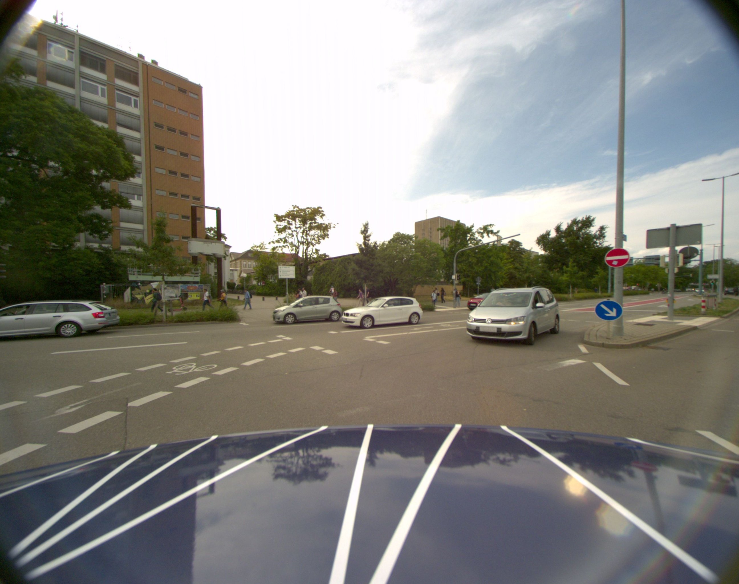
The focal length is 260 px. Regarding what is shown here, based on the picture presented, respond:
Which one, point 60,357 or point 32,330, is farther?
point 32,330

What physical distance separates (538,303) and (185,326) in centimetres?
1660

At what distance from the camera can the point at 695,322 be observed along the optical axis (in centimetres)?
1163

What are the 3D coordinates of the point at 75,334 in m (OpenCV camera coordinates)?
(-11.68, 1.57, 10.27)

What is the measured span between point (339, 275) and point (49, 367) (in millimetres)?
30825

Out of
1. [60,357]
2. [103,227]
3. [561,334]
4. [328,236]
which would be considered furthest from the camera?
[328,236]

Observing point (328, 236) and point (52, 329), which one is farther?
point (328, 236)

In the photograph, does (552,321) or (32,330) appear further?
(32,330)

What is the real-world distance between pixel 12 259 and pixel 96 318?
14.1 metres

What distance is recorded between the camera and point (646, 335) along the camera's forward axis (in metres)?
8.44

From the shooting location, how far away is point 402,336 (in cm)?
975

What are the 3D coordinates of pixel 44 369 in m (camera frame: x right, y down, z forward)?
(-7.85, 1.78, 6.25)

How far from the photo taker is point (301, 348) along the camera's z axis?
8125mm

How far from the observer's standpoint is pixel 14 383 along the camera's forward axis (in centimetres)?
523

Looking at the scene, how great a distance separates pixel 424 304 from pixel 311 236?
4232 centimetres

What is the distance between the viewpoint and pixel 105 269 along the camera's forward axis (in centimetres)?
2557

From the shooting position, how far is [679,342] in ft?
25.5

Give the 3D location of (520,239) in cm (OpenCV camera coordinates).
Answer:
(2909, -1069, 5063)

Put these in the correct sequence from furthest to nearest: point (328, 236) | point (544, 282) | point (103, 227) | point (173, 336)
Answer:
point (544, 282)
point (328, 236)
point (103, 227)
point (173, 336)

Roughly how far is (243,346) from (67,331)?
7860mm

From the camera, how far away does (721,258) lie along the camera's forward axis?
993 inches

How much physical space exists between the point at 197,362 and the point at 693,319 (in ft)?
70.2

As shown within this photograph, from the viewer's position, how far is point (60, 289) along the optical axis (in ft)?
76.3
